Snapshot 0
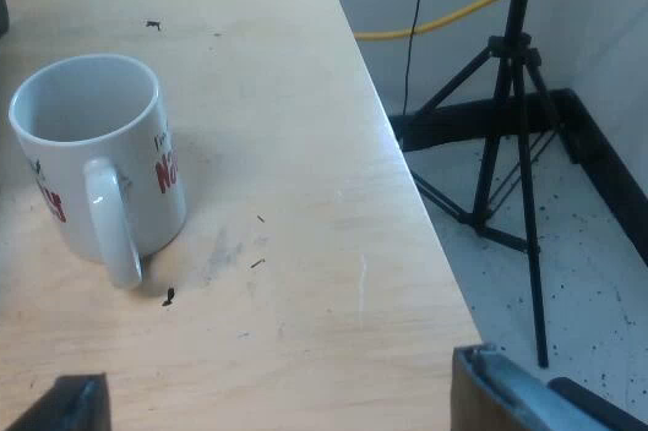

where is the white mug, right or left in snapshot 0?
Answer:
left
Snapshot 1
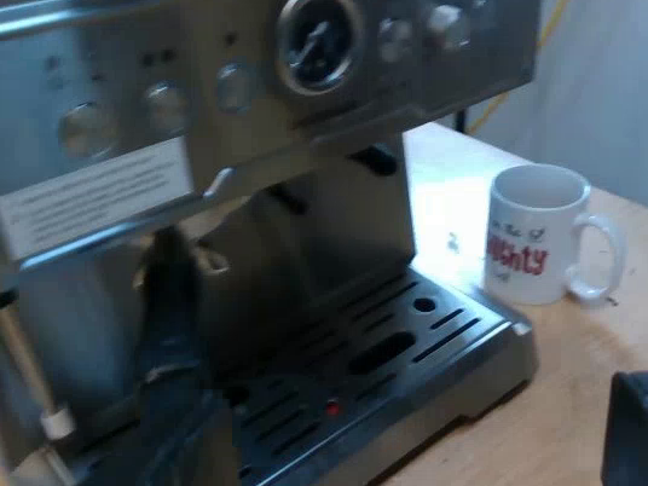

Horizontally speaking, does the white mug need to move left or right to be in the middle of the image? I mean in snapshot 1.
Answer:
left
